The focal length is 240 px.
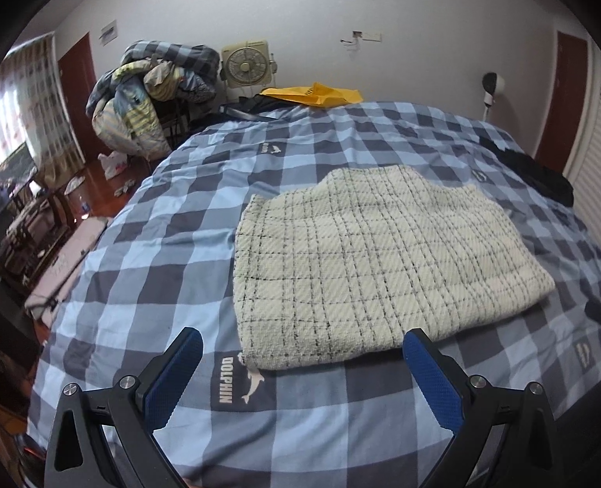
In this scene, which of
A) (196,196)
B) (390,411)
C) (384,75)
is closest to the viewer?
(390,411)

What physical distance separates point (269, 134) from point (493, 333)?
2.524ft

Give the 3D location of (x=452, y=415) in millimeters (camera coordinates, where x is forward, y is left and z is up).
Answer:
(51, -50, -55)

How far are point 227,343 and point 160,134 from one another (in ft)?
4.800

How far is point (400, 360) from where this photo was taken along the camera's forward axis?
237 millimetres

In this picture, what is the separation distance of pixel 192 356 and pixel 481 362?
0.324m

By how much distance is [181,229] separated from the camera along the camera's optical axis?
42.0 centimetres

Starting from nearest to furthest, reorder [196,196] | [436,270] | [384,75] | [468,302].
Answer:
[468,302]
[436,270]
[196,196]
[384,75]

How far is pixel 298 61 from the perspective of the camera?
1589 millimetres

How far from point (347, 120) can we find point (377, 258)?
63.6 centimetres

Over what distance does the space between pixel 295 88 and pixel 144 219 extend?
0.876 metres

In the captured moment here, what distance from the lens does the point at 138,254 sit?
382 mm

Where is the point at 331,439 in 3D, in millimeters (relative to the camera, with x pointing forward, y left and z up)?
(183, -31, -197)

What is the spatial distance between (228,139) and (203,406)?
2.463 ft

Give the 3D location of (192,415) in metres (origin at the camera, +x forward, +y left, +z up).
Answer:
(0.198, 0.122, -0.189)

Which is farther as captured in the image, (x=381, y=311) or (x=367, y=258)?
(x=367, y=258)

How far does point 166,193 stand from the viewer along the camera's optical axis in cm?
52.2

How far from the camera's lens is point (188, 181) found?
55.0cm

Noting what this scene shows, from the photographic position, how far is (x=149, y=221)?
45.2cm

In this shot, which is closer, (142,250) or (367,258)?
(367,258)

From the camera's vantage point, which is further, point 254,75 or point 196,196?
point 254,75

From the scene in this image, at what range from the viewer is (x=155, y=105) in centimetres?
116.1

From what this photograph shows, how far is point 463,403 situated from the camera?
49 millimetres
